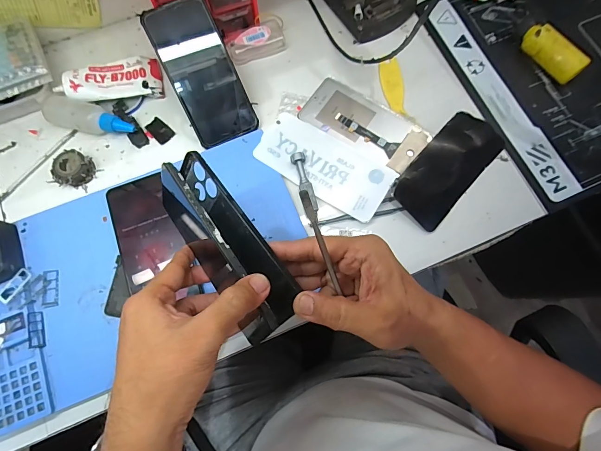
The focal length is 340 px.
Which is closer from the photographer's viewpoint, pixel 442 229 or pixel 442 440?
pixel 442 440

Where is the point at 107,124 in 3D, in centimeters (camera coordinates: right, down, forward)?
(-23.7, -12.4, 41.9)

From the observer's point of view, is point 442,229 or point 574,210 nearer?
point 442,229

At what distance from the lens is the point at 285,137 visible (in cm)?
43.1

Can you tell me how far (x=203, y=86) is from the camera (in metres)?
0.415

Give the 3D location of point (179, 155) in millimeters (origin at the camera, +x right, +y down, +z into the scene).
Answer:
(-154, -89, 433)

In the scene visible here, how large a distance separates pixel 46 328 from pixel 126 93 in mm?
294

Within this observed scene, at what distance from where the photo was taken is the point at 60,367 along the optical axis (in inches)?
14.20

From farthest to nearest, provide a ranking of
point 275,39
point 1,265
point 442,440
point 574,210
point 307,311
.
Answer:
1. point 574,210
2. point 275,39
3. point 1,265
4. point 442,440
5. point 307,311

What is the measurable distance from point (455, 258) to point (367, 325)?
21.2cm

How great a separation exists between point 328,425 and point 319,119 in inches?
13.68

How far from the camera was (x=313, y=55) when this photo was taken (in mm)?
472

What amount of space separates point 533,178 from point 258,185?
13.35 inches

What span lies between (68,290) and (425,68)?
1.738 feet

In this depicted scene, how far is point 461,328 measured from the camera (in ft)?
0.944

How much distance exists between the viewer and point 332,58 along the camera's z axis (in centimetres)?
46.8

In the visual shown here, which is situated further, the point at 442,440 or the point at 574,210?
the point at 574,210

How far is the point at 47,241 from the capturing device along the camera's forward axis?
402 mm

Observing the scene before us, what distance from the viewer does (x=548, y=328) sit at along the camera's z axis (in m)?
0.458

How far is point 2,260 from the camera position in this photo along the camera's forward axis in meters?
0.362

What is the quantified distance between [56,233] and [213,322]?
0.302m

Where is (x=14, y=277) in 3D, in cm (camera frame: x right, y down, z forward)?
(-31.6, 5.7, 37.8)

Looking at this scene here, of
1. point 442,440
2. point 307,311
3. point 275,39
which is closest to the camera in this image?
point 307,311
